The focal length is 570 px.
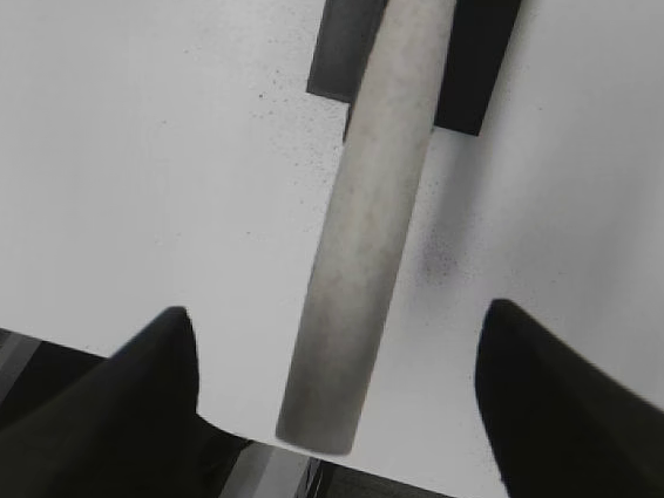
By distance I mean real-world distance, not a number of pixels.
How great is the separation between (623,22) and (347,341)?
19.3 centimetres

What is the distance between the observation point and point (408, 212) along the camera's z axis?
0.406 ft

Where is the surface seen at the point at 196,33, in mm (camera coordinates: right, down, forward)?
(-60, -96, 256)

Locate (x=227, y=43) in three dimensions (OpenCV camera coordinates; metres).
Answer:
(-0.047, -0.091, 0.255)

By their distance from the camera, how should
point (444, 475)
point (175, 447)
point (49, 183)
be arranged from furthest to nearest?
point (444, 475), point (49, 183), point (175, 447)

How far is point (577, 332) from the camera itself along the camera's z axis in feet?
0.90

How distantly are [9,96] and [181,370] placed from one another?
0.744 feet

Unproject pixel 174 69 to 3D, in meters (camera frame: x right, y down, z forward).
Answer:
(-0.072, -0.082, 0.262)

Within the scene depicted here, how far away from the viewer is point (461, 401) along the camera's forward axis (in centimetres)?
29.5

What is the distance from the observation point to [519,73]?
243mm

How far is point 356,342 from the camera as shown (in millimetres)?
126

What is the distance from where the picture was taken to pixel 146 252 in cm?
29.1

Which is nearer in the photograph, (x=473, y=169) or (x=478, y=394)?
(x=478, y=394)

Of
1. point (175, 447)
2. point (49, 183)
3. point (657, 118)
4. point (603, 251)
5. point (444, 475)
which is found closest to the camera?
point (175, 447)

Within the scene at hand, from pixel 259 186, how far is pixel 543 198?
0.13 metres

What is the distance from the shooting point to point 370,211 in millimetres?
119

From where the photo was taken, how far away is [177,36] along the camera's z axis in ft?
0.84

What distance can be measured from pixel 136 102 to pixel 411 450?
0.22 m

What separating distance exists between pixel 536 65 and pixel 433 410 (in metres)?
0.17

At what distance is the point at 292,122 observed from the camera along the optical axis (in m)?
0.26

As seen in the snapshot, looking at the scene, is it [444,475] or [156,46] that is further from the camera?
[444,475]

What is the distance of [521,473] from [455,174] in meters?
0.18

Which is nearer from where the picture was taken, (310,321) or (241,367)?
(310,321)
